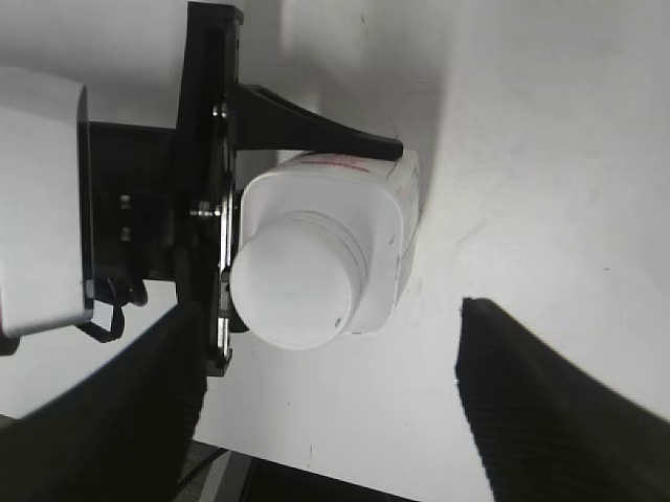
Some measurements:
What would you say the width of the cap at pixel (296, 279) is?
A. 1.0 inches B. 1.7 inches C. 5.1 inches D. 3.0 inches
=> B. 1.7 inches
